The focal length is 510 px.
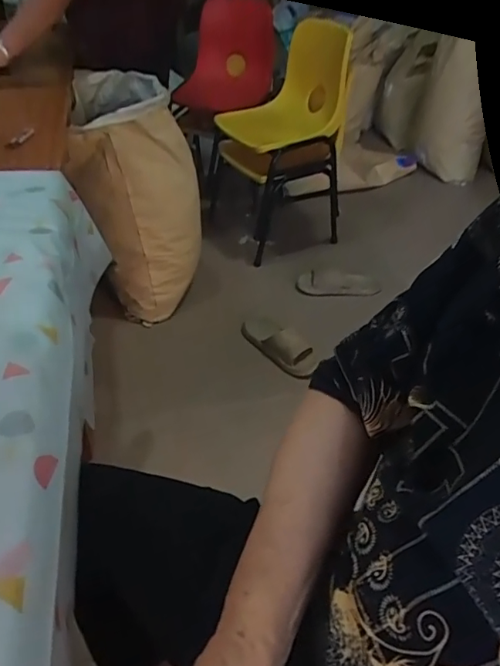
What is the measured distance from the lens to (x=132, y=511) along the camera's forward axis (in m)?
0.583

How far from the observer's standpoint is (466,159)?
1996 millimetres

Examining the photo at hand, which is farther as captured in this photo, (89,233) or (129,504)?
(89,233)

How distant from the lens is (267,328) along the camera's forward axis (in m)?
1.373

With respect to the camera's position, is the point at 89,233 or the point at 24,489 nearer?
the point at 24,489

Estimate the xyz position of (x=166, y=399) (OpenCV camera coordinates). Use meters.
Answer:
(-0.206, 0.164, 1.251)

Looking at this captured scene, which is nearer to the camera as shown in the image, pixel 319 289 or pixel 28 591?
pixel 28 591

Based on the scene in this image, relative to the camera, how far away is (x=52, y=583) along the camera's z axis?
1.242ft

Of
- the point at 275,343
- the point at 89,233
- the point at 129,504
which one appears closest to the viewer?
the point at 129,504

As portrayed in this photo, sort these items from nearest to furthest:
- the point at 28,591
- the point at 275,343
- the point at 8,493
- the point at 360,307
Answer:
the point at 28,591 < the point at 8,493 < the point at 275,343 < the point at 360,307

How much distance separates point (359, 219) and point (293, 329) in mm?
654

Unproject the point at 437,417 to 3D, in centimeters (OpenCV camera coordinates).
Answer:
(10.6, 4.8, 28.9)

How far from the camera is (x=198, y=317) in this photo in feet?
4.778

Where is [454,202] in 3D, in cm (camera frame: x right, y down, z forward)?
(81.3, -52.1, 203.0)

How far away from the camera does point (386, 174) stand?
197.5 cm

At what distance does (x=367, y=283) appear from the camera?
1600mm

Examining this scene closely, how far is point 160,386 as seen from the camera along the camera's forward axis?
127.4cm

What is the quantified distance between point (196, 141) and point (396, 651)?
6.314ft

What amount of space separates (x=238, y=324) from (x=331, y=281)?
13.42 inches

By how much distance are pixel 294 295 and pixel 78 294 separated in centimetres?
83.5

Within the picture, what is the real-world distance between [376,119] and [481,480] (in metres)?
2.418

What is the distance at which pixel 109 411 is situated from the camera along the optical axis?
1.189 m

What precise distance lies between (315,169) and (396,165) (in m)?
0.632
